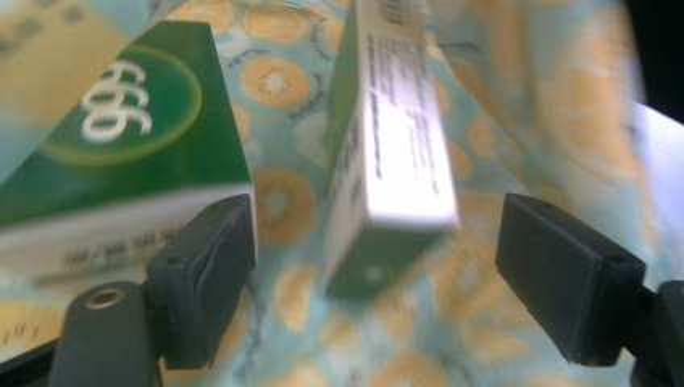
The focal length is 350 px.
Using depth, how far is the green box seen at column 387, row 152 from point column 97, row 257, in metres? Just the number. 0.100
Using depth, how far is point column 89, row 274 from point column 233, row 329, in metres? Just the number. 0.063
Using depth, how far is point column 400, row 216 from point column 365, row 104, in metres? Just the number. 0.039
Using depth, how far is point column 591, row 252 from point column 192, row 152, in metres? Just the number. 0.110
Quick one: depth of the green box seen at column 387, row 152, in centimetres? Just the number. 10.5
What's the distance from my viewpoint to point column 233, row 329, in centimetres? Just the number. 15.8
